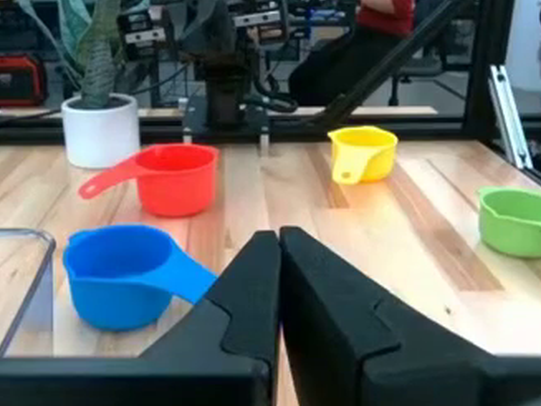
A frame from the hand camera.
> Judging by the image, which way, down or up, should the red measuring cup @ (x=172, y=168) go to reach the blue scoop-shaped measuring cup @ (x=128, y=249)?
down
> Toward the blue scoop-shaped measuring cup @ (x=128, y=249): does the red measuring cup @ (x=172, y=168) go closer to the camera or farther from the camera?
closer
> Is the blue scoop-shaped measuring cup @ (x=128, y=249) wider than what fits between fingers that open to 3.8 cm? Return a boolean.
true
> Toward the white pot @ (x=101, y=130) in the image: is the blue scoop-shaped measuring cup @ (x=128, y=249) moved up or down?
up
> In which direction, left or right, would the red measuring cup @ (x=172, y=168) need to slide to be horizontally centred in this wrist-camera image?
right
